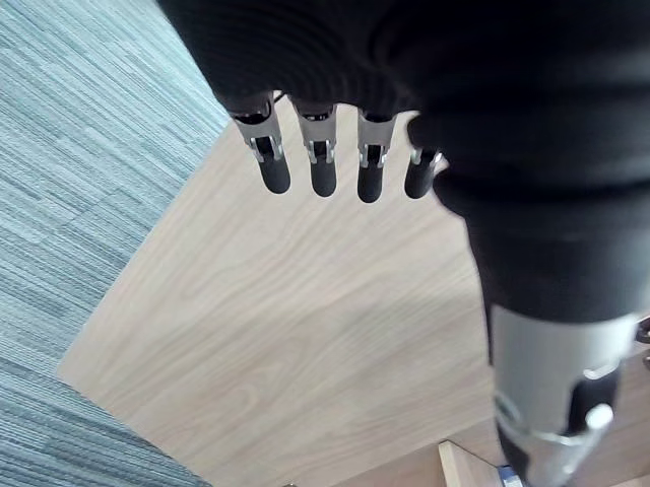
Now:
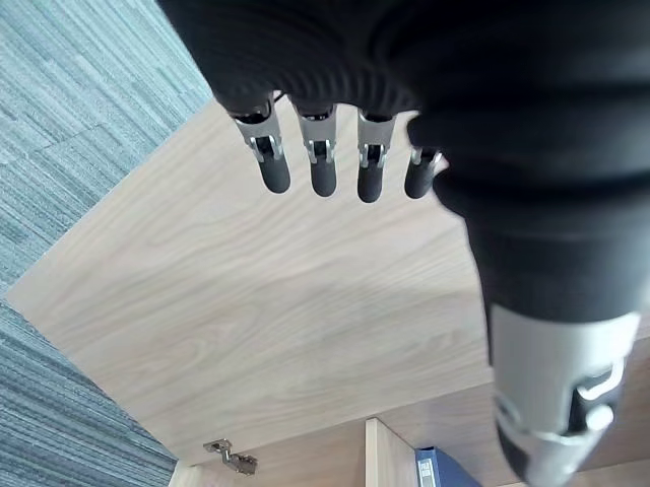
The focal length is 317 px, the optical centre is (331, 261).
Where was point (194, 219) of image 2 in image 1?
[222, 264]
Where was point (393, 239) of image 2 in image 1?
[433, 246]
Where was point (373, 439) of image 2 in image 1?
[450, 463]
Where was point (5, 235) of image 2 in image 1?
[47, 312]
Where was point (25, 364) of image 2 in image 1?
[85, 436]
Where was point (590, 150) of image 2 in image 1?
on the gripper
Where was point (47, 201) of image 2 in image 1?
[81, 271]
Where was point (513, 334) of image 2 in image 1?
on the gripper
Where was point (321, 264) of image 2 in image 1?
[359, 286]
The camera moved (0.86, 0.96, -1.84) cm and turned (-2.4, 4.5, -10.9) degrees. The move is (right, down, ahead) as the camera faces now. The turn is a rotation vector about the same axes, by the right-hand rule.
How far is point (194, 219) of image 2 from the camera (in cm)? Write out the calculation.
In image 1: (222, 264)
Lens distortion: small
Without the rotation = (222, 264) rotated by (2.4, -4.5, 10.9) degrees = (196, 227)
Parallax in y = 227 - 219 = 8 px, too small to triangulate
Depth by eye ~ 31.0 cm
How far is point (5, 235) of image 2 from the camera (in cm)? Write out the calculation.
In image 1: (47, 312)
Lens distortion: small
Without the rotation = (47, 312) rotated by (2.4, -4.5, 10.9) degrees = (-4, 241)
Parallax in x = -4 - 5 = -9 px, too small to triangulate
Depth by eye ~ 47.3 cm
